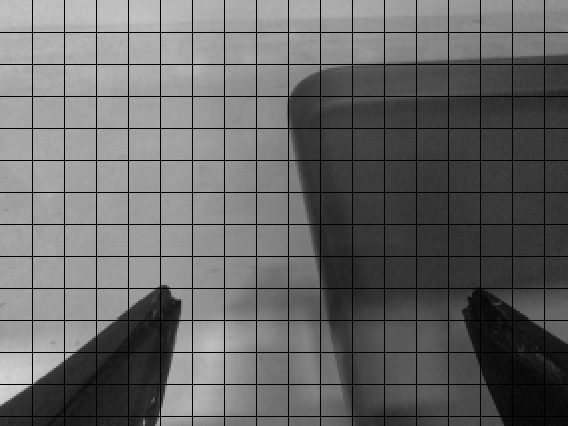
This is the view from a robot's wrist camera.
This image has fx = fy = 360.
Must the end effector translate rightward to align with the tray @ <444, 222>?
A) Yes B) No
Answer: A
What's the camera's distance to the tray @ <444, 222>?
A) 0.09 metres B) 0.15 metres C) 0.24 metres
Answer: B
